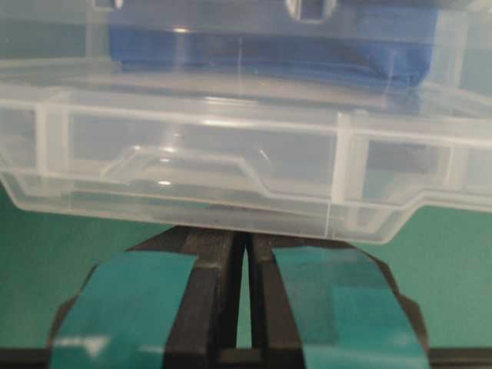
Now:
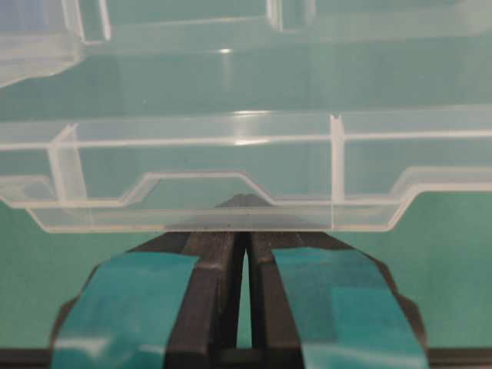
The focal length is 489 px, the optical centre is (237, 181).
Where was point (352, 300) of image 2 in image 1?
on the gripper
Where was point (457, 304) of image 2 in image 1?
out of view
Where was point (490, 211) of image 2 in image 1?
out of view
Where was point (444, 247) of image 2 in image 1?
out of view
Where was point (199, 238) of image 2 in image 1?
on the gripper
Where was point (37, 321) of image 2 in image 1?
out of view
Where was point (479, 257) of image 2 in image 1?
out of view
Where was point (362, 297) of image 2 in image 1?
on the gripper
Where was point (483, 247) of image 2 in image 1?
out of view
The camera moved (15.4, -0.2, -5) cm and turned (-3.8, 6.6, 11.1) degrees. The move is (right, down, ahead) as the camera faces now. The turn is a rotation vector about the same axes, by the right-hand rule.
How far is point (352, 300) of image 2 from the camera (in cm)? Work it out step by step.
Same point in image 1: it moves with the camera, so can't triangulate
Depth ≈ 7.3 cm
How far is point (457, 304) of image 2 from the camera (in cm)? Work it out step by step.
Same point in image 1: out of view, so can't triangulate
Depth ≈ 37.1 cm
